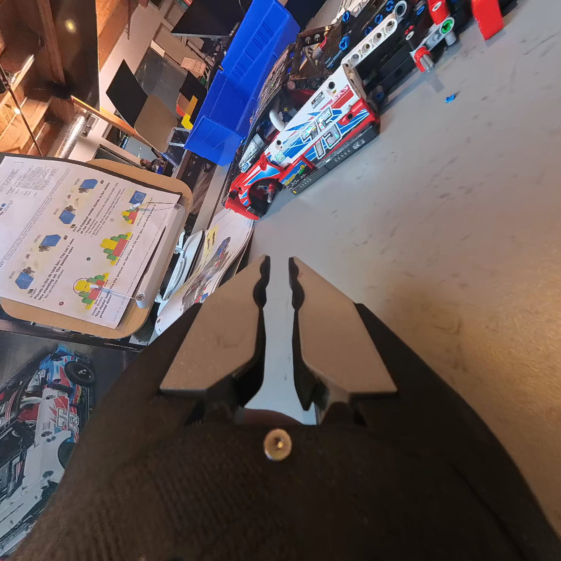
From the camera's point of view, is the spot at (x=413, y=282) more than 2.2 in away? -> Yes.
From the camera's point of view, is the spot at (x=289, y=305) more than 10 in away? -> No.
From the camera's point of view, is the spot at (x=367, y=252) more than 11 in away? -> No.
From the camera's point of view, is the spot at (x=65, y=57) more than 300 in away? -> No.
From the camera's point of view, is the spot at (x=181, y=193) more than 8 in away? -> Yes.
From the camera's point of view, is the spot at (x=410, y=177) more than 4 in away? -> Yes.
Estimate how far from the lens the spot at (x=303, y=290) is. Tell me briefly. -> 4.0 in.
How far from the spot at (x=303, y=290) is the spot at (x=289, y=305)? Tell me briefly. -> Close to 3.8 in.
